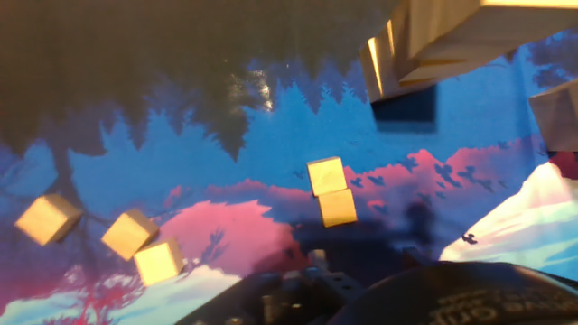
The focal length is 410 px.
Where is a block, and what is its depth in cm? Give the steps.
Pixel: (47, 221)
Endpoints: (32, 204), (66, 234)
Apparent size = √((66 - 32)² + (234 - 204)²) = 45 px
True size ≈ 4.0 cm
Depth = focal length · true size / apparent size = 410 · 4.0 / 45 = 36.4 cm
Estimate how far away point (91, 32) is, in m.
0.381
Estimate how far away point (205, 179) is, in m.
0.388
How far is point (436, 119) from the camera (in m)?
0.398
